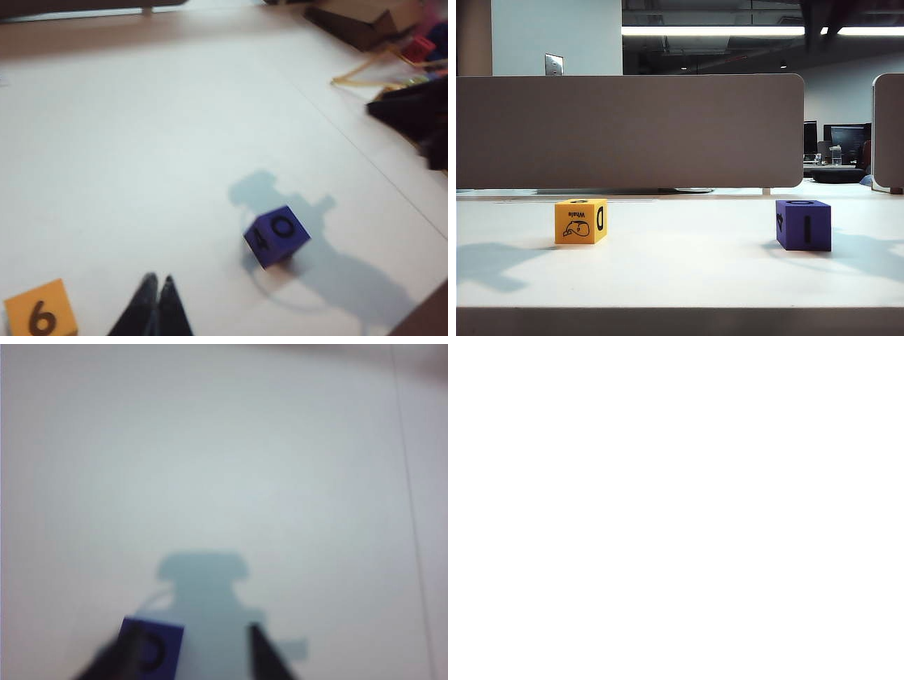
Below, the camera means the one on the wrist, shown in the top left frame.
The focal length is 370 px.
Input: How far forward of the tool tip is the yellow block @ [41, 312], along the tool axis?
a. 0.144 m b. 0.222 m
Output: a.
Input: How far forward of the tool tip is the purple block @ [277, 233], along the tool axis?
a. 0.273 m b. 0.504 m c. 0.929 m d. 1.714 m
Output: a.
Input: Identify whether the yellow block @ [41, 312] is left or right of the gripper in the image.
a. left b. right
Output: a.
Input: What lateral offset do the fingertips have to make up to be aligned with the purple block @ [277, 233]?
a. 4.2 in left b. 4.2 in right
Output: b.
